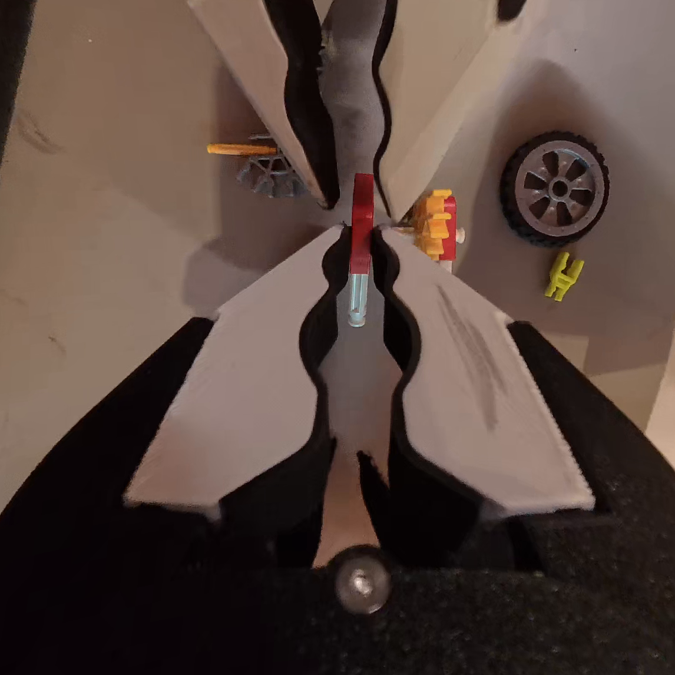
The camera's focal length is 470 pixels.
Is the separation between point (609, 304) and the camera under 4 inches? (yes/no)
No.
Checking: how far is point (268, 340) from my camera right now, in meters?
About 0.092 meters.
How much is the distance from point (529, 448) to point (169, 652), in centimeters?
About 5.1 centimeters.
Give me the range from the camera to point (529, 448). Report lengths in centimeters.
About 7.2 centimeters.
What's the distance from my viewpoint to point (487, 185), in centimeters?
About 18.4 centimeters.
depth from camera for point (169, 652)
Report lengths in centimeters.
About 5.2 centimeters.
